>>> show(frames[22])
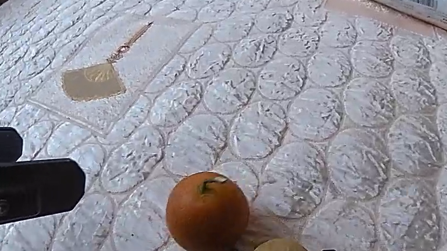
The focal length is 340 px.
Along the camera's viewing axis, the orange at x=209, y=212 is 121 millimeters out.
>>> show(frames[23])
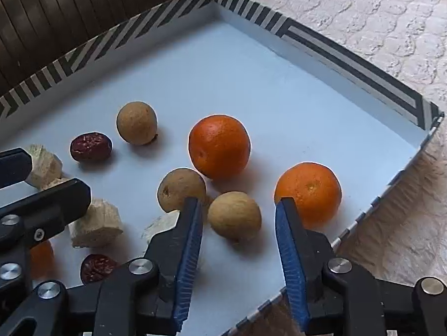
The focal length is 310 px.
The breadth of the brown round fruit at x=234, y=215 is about 25 millimeters.
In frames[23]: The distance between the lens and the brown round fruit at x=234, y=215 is 132 millimeters.
